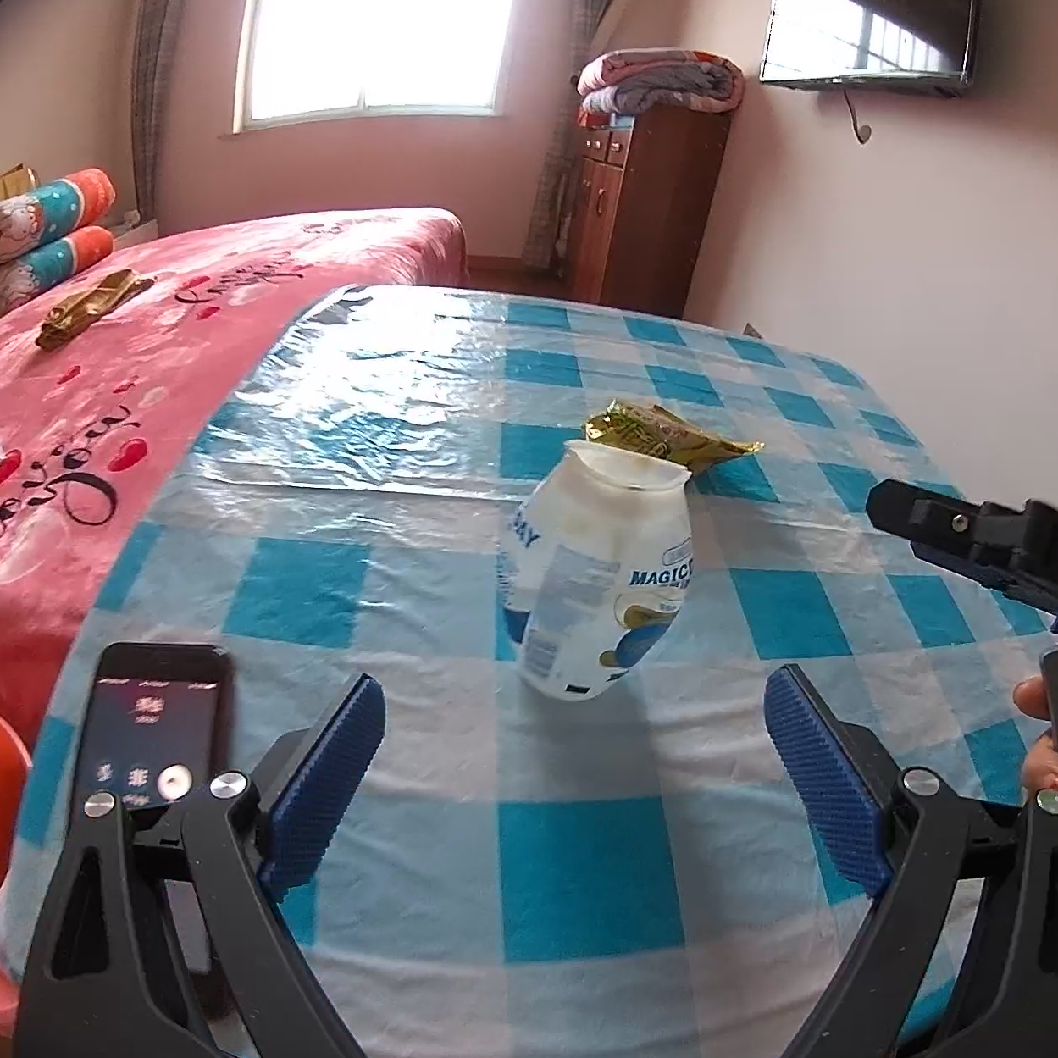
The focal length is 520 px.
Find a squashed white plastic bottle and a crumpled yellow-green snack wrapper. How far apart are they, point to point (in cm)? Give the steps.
Squashed white plastic bottle: at (603, 575), depth: about 14.8 cm
Crumpled yellow-green snack wrapper: at (662, 435), depth: about 27.0 cm
Difference in the image plane: about 7.5 cm
Depth difference = 27.0 - 14.8 = 12.2 cm
Distance = sqrt(difference in the image plane^2 + depth difference^2) = sqrt(7.5^2 + 12.2^2) = 14.3 cm
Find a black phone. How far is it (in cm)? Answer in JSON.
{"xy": [150, 719], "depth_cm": 12.9}
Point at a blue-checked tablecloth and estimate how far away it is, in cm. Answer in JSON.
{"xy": [582, 838], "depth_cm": 14.7}
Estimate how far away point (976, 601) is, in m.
0.271
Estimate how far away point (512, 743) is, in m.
0.167
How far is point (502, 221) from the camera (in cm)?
230.3
